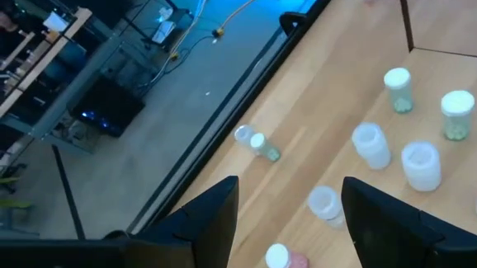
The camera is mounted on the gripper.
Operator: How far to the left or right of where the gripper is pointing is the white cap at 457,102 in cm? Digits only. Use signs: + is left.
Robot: -17.6
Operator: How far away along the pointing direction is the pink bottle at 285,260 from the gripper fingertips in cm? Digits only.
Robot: 12.0
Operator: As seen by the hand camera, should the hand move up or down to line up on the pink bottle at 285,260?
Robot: down
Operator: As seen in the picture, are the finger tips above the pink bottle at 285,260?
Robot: yes
